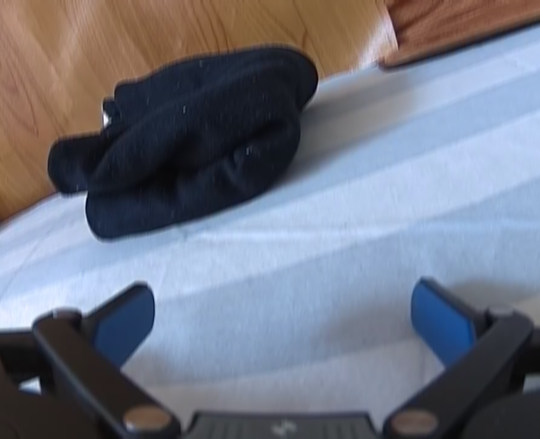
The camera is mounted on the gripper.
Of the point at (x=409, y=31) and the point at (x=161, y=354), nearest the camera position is the point at (x=161, y=354).
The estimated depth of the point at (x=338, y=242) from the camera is 20.3 cm.
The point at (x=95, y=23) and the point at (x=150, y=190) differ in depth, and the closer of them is the point at (x=150, y=190).
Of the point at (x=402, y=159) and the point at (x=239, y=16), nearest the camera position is the point at (x=402, y=159).
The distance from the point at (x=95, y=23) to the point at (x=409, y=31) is 36.9 cm.
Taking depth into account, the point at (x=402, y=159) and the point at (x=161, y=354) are 15.8 cm apart.
